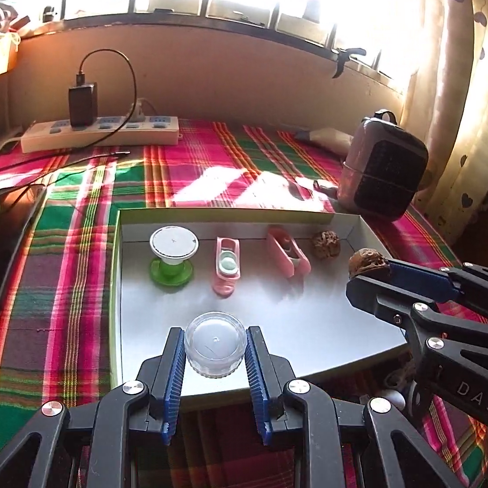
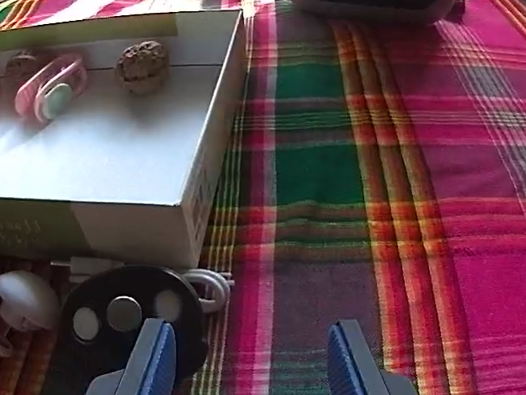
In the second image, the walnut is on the left.
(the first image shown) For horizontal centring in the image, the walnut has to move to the left.
